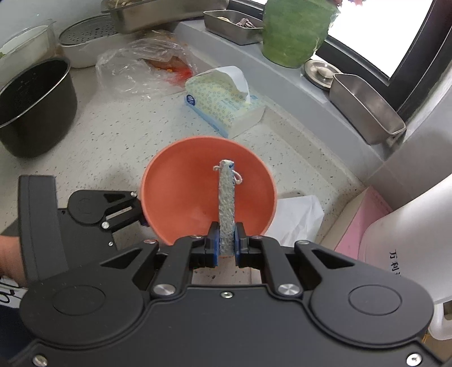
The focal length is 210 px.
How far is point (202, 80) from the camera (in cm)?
33.8
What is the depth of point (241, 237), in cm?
10.7
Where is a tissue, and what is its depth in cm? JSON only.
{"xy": [219, 94], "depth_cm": 33.0}
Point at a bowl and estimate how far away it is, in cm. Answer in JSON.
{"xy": [179, 184], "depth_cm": 24.6}
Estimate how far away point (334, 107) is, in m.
0.296
